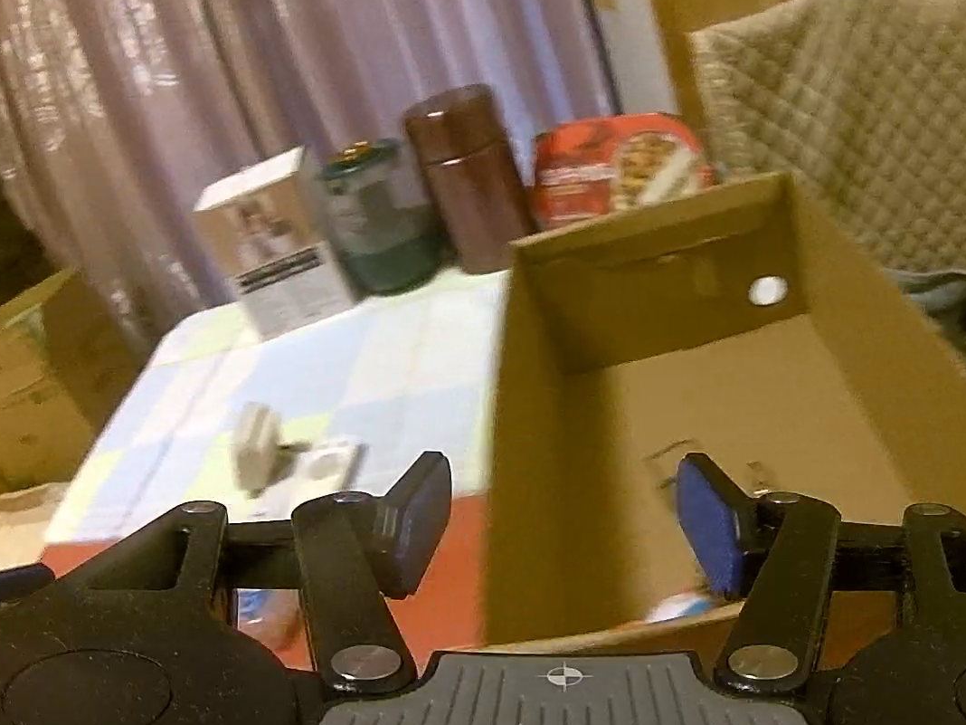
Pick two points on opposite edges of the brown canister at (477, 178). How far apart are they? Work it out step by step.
Real span ≈ 9.9 cm
Edges: (432, 194), (517, 166)
Span in pixels = √((517 − 432)² + (194 − 166)²) = 89 px
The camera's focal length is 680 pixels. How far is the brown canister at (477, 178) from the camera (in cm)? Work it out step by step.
Distance from the camera = focal length × real span ÷ span in pixels = 680 × 9.9 ÷ 89 = 75.6 cm
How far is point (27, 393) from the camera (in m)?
1.09
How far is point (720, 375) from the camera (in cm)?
50.3
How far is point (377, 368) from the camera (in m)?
0.66
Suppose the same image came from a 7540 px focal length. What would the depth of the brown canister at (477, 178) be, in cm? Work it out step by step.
Distance from the camera = focal length × real span ÷ span in pixels = 7540 × 9.9 ÷ 89 = 838.7 cm
